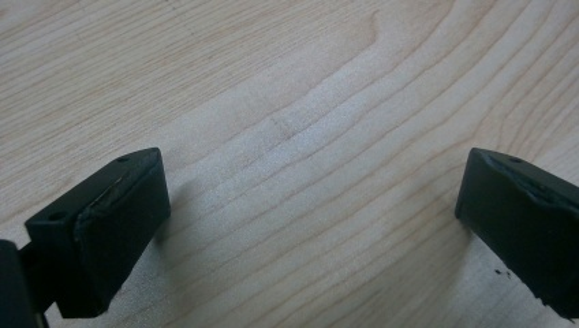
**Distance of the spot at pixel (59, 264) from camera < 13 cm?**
yes

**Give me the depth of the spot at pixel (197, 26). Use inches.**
approx. 4.9 in

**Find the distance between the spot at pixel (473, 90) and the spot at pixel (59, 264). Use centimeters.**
approx. 14.0 cm

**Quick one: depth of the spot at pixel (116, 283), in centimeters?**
approx. 6.4 cm

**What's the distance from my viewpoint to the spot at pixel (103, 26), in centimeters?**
approx. 12.4 cm

